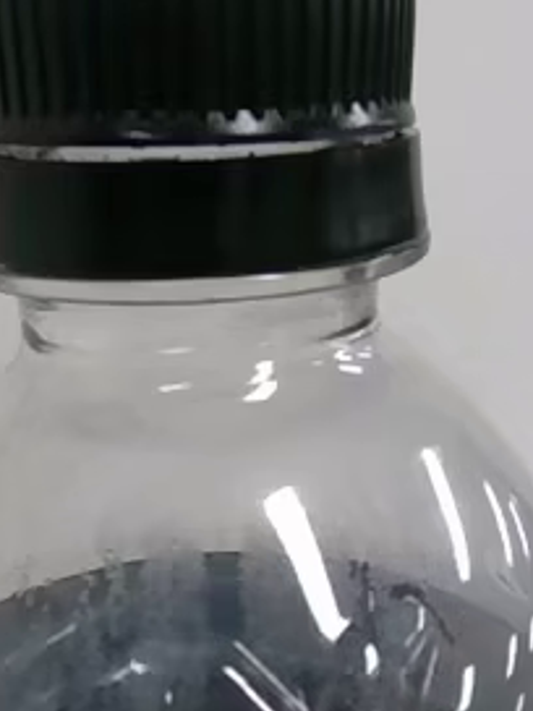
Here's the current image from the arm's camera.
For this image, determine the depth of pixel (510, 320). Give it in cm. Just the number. 36.6
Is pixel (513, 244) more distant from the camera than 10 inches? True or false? true
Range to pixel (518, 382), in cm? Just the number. 38.1
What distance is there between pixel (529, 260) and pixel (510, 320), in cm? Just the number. 2.1
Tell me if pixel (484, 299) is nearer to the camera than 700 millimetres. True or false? true
